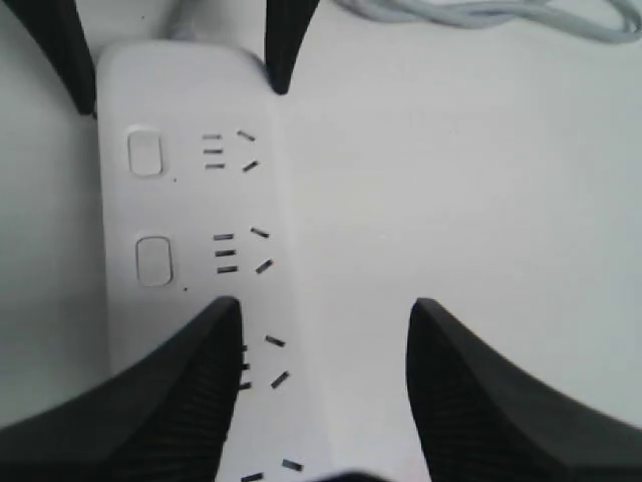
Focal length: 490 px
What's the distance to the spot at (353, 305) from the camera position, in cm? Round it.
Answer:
23 centimeters.
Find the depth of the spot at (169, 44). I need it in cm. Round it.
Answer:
21 centimeters.
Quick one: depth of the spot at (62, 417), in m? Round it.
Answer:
0.07 meters.
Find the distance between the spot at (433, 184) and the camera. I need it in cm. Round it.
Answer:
27 centimeters.
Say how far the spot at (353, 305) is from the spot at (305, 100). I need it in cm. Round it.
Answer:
11 centimeters.
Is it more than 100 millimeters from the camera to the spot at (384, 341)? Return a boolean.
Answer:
True
